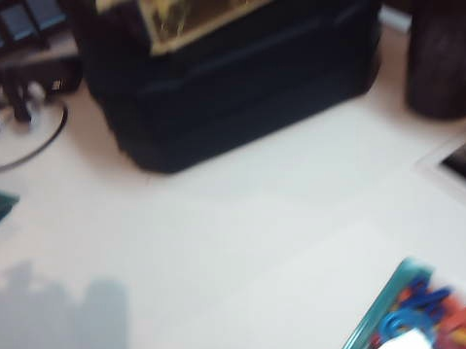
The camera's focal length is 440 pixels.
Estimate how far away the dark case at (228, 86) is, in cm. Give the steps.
Physical span ≈ 26.8 cm
Edges: (89, 86), (370, 86)
Span in the image = 370 - 89 = 281 px
Depth = focal length * physical span / span in the image = 440 * 26.8 / 281 = 42.0 cm
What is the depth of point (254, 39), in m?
0.380
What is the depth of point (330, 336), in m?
0.302
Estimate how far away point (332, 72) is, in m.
0.421
